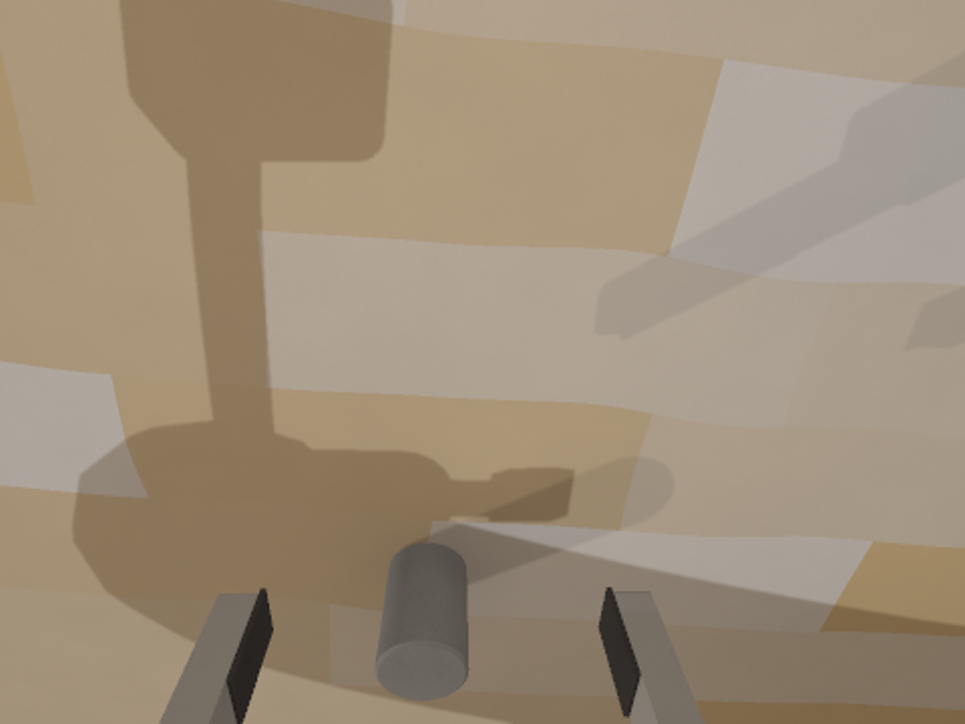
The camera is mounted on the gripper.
Q: Determine, in the wrist camera frame, whether the TCP must shift up or down to point straight at the cylinder.
A: down
Q: Find the gripper-frame vertical offset from the pointing axis to the point at (694,678). A rough figure will do. Don't use digits.
A: down by eleven centimetres
Q: I need to center on the point at (694,678). Shift left or right?
A: right
Q: In tool terms, how much left/right and up/down until the tool tip points at the point at (389,171)? A rough figure will do. Don't use digits.
A: left by one centimetre, up by nine centimetres
Q: quick check: the point at (189,539) left or right of the tool tip
A: left
Q: Give the depth of the cylinder relative to the camera. A rough figure will do. Don't use digits.
A: fifteen centimetres
Q: Along the tool's pointing axis, how far past the tip is the point at (694,678)? A rough figure will do. Don't use digits.
A: five centimetres
